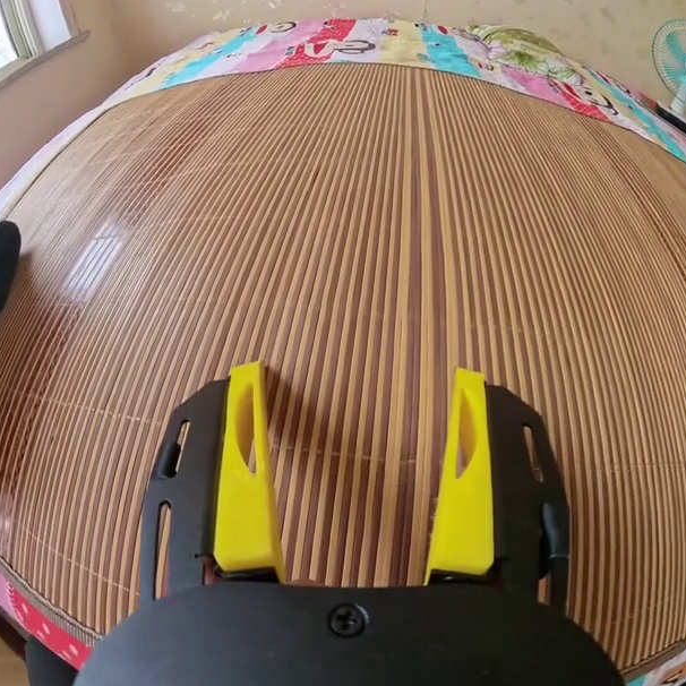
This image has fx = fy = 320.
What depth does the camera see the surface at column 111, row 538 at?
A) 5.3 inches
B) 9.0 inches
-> A)
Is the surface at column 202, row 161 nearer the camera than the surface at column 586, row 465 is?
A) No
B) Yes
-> A)
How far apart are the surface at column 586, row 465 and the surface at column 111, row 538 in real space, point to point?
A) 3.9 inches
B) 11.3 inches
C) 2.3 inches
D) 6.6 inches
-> B)
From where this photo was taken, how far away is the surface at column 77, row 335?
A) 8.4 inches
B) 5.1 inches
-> A)
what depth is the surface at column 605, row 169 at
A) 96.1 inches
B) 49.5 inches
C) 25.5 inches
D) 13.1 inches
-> D)
